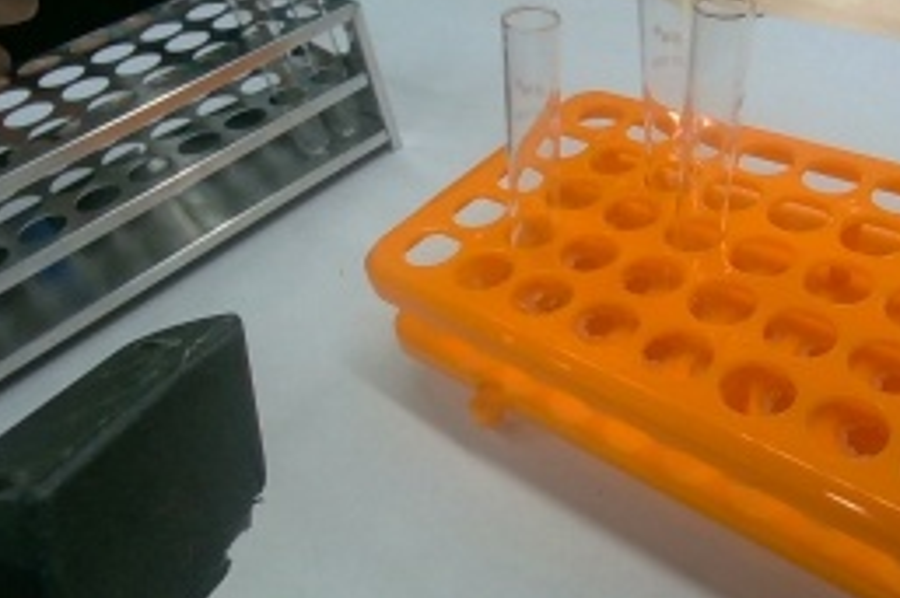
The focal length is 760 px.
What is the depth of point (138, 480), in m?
0.067
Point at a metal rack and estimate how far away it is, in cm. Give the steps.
Position in the image: (61, 194)
Edge pixels: (13, 86), (143, 289)
Apparent size = √((143 − 13)² + (289 − 86)²) = 241 px
Real size ≈ 9.7 cm
Depth = focal length × real size / apparent size = 760 × 9.7 / 241 = 30.6 cm
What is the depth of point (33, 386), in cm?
28.9
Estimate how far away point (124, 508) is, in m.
0.065
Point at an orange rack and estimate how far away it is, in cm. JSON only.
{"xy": [870, 365], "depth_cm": 18.5}
